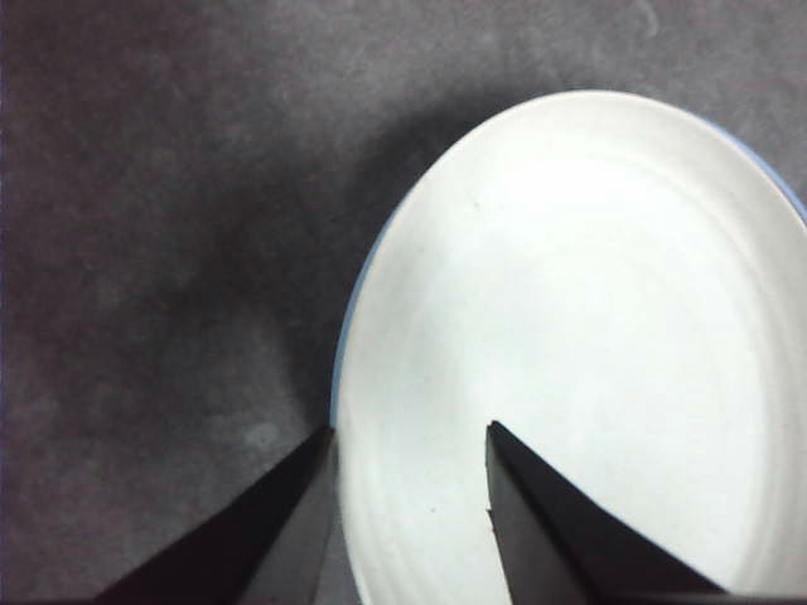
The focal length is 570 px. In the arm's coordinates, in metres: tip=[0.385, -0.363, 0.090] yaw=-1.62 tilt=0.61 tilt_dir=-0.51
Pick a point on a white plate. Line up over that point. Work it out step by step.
White plate: pixel (586, 282)
Spot straight below the gripper: (380, 434)
Gap right in the picture ~ 0.078 m
Gap up in the picture ~ 0.050 m
Picture right, in the arm's axes = (cos(yaw), sin(yaw)) = (cos(-1.62), sin(-1.62)) = (-0.049, -0.999)
Picture up, in the arm's axes = (-sin(yaw), cos(yaw)) = (0.999, -0.049)
Move = gap right * picture right + gap up * picture up = 0.078 * (-0.049, -0.999) + 0.050 * (0.999, -0.049) = (0.046, -0.080) m
New position = tip + move = (0.385, -0.363) + (0.046, -0.080) = (0.431, -0.443) m
Length of the move = sqrt(0.046**2 + (-0.080)**2) = 0.092 m
Already lined up (within 0.02 m)? 0.092 >= 0.02, so no
